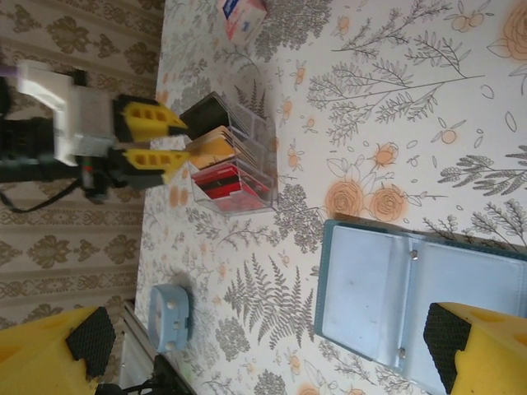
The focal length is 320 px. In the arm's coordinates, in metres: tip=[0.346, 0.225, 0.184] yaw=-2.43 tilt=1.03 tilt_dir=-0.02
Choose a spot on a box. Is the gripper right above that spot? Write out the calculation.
Box: at (235, 164)
Spot straight below the gripper: (473, 279)
Offset right in the image ≈ -0.189 m
Offset up in the image ≈ 0.107 m
Image right, in the arm's axes = (cos(yaw), sin(yaw)) = (cos(-2.43), sin(-2.43)) = (-0.757, -0.653)
Image up, in the arm's axes = (-sin(yaw), cos(yaw)) = (0.653, -0.757)
Move = offset right × image right + offset up × image up = -0.189 × (-0.757, -0.653) + 0.107 × (0.653, -0.757) = (0.213, 0.042) m
Target = tip + move = (0.346, 0.225) + (0.213, 0.042) = (0.559, 0.267) m
Distance to move = √(0.213² + 0.042²) = 0.217 m
Lined up (within 0.02 m)? 0.217 ≥ 0.02, so no
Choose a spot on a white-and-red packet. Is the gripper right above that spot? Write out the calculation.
White-and-red packet: at (244, 15)
Spot straight below the gripper: (473, 279)
Offset right in the image ≈ -0.195 m
Offset up in the image ≈ 0.292 m
Image right, in the arm's axes = (cos(yaw), sin(yaw)) = (cos(-2.43), sin(-2.43)) = (-0.757, -0.653)
Image up, in the arm's axes = (-sin(yaw), cos(yaw)) = (0.653, -0.757)
Move = offset right × image right + offset up × image up = -0.195 × (-0.757, -0.653) + 0.292 × (0.653, -0.757) = (0.338, -0.094) m
Target = tip + move = (0.346, 0.225) + (0.338, -0.094) = (0.684, 0.131) m
Distance to move = √(0.338² + (-0.094)²) = 0.351 m
Lined up (within 0.02 m)? 0.351 ≥ 0.02, so no
